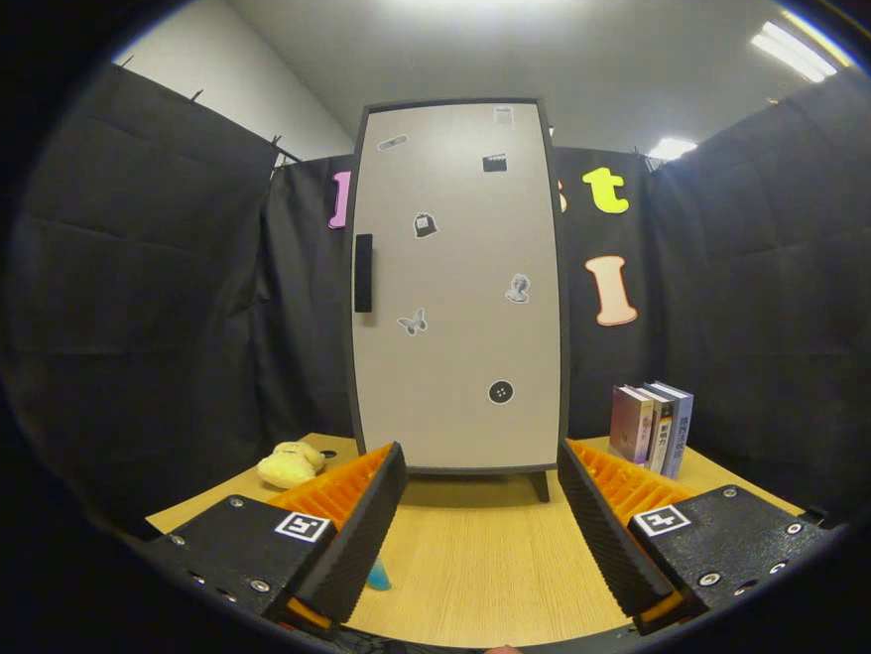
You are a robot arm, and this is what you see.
Let's figure out how wide the tall beige cabinet is. Give it in centimeters.
=> 33.3 centimeters
Report the depth value at the black handle. Give it in centimeters.
=> 49.4 centimeters
Checking: how far is the tall beige cabinet from my camera right now in centimeters?
=> 50.9 centimeters
